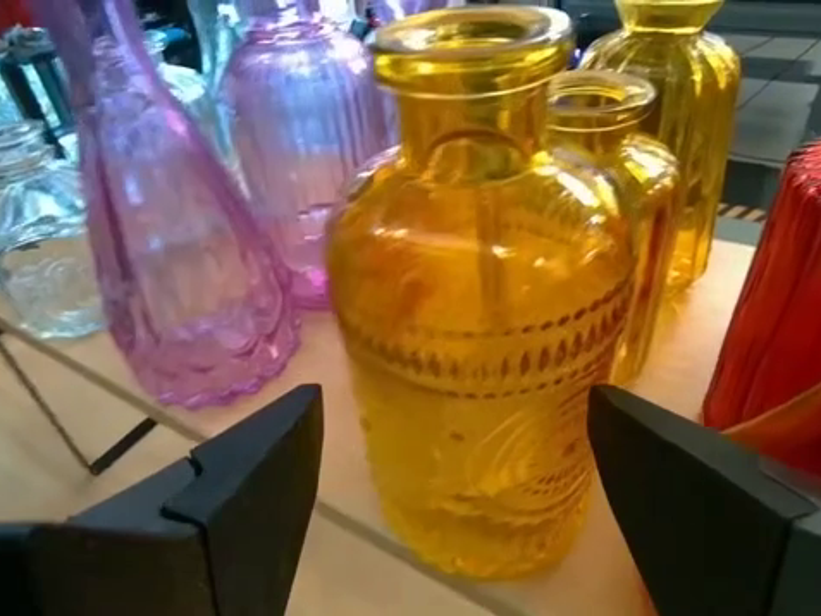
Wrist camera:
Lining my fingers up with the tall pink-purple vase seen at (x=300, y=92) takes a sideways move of 5 centimeters to the left.
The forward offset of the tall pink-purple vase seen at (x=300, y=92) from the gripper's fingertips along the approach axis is 12 centimeters.
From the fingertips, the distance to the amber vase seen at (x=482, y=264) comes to 3 centimeters.
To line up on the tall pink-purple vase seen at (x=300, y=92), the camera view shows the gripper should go up.
